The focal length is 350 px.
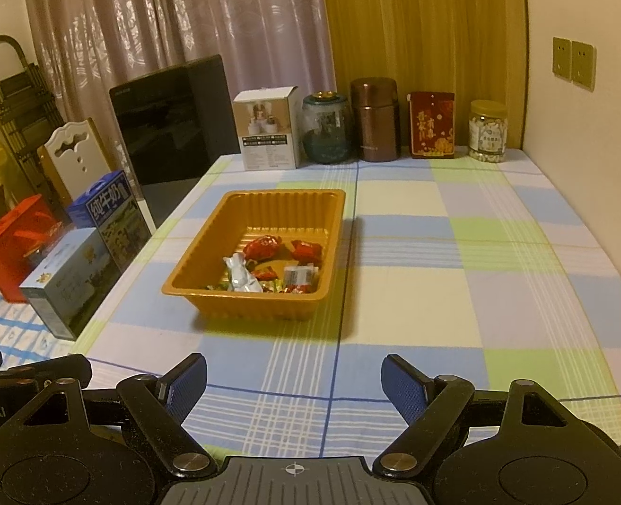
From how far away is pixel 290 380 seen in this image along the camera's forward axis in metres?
0.378

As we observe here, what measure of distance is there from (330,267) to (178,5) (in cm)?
174.5

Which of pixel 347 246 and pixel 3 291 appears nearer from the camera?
pixel 347 246

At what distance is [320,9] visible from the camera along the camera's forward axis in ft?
4.568

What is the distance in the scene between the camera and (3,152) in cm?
132.5

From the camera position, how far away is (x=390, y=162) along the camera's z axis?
2.706 ft

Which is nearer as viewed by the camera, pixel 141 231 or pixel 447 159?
pixel 447 159

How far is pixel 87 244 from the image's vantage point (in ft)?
2.885

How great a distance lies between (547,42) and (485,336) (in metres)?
0.704

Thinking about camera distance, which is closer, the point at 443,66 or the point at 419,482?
the point at 419,482

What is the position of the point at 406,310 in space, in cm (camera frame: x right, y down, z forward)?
(12.4, 7.4, 44.4)

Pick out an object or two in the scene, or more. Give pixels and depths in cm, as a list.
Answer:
- silver packet [241, 277]: 49.4 cm
- orange plastic tray [205, 251]: 52.2 cm

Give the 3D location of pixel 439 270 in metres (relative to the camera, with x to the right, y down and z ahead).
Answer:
(0.190, 0.024, 0.499)

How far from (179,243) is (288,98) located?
0.401 m

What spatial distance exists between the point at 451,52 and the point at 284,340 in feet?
2.572

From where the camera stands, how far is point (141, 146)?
1071mm

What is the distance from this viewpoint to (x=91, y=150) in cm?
140.6

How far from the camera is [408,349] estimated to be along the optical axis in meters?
0.392
